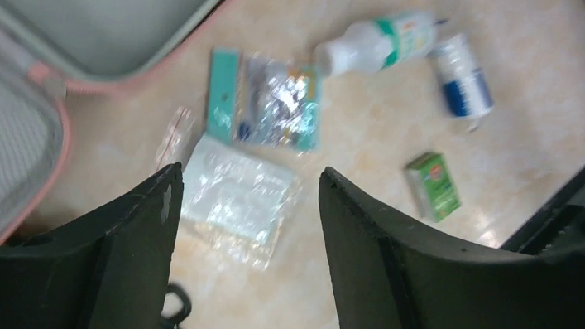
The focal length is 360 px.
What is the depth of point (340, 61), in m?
0.286
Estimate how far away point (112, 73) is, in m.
0.264
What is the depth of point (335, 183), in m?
0.121
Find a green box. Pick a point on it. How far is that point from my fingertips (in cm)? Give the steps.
Where the fingertips would meet: at (247, 176), depth ≈ 14.9 cm
Green box: at (428, 171), depth ≈ 33.5 cm
Ahead = object depth - fingertip depth = 33.5 - 14.9 = 18.6 cm
Right of the fingertips ≈ 17.0 cm
Down from the fingertips ≈ 1.9 cm
Total distance = √(ahead² + right² + down²) = √(18.6² + 17.0² + 1.9²) = 25.3 cm
